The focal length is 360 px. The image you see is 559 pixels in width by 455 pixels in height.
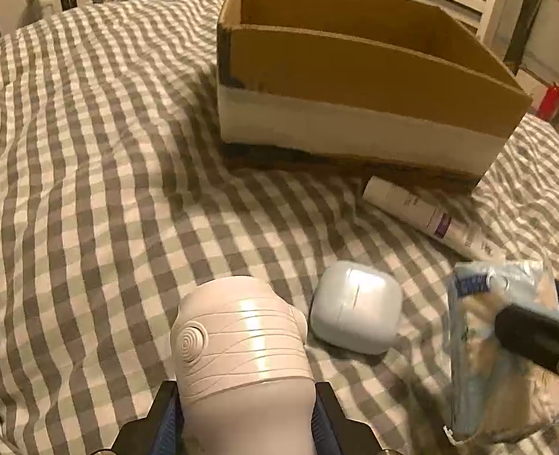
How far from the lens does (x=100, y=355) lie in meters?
0.148

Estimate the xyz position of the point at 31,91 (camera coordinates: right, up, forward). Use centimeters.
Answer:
(-25.4, 16.2, 30.2)

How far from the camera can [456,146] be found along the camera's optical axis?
9.65 inches

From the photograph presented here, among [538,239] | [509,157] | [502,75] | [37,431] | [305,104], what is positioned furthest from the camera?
[509,157]

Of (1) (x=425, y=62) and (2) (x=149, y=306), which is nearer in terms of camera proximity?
(2) (x=149, y=306)

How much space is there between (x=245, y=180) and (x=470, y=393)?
0.188 metres

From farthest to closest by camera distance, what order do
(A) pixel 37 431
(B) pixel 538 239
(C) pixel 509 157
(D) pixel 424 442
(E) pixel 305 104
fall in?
(C) pixel 509 157 → (B) pixel 538 239 → (E) pixel 305 104 → (D) pixel 424 442 → (A) pixel 37 431

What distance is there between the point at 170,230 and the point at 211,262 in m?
0.032

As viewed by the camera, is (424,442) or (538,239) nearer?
(424,442)

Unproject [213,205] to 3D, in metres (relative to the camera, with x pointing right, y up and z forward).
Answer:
(-0.039, 0.014, 0.215)

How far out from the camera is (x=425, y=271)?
0.219 m

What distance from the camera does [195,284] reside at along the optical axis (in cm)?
17.2

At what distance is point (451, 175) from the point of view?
0.897 ft

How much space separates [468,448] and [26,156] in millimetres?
357

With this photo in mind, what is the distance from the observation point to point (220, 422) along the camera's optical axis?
86 millimetres

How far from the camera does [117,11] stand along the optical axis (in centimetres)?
42.8

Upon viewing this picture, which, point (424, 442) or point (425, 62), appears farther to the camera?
point (425, 62)

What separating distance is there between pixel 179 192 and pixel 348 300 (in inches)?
4.83

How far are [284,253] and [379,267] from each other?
6.2cm

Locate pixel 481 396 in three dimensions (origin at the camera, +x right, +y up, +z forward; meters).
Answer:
(0.089, -0.066, 0.124)

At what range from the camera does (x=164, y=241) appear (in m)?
0.187

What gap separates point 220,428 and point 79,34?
0.502 metres

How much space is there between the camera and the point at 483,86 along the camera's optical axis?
7.99 inches
